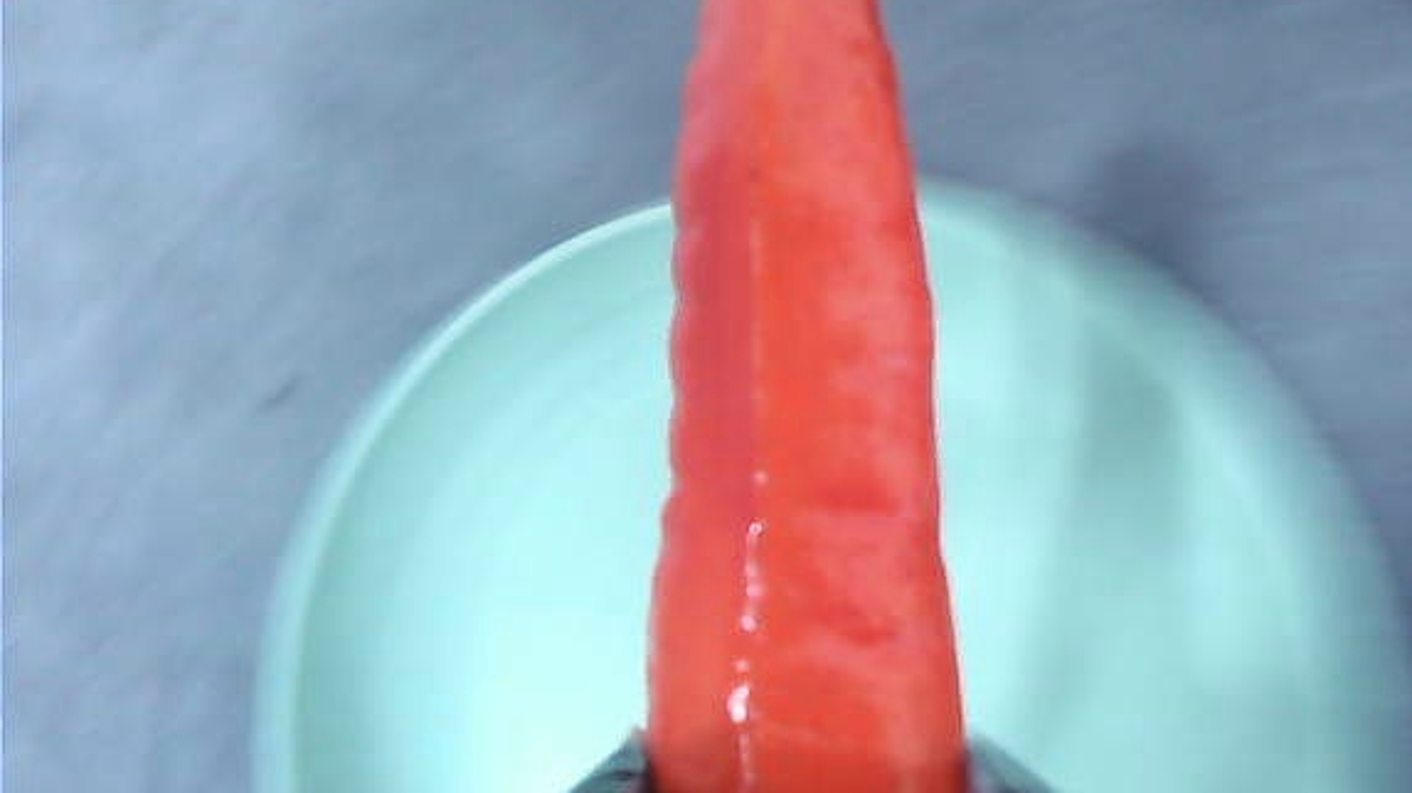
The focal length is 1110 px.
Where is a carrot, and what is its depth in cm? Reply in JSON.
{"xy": [802, 727], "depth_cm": 10.8}
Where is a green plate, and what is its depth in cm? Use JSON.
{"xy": [1179, 644], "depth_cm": 20.9}
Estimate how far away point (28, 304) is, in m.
0.293
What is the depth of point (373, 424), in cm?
25.6
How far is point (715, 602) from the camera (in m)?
0.113
